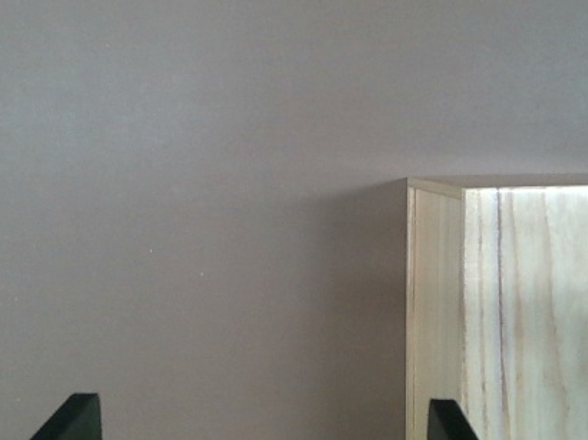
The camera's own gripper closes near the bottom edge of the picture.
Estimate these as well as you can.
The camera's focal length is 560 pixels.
Input: How much space is there between your fingertips and the block at pixel (580, 307)? Reply in plain English.
Output: It's 39.5 cm.
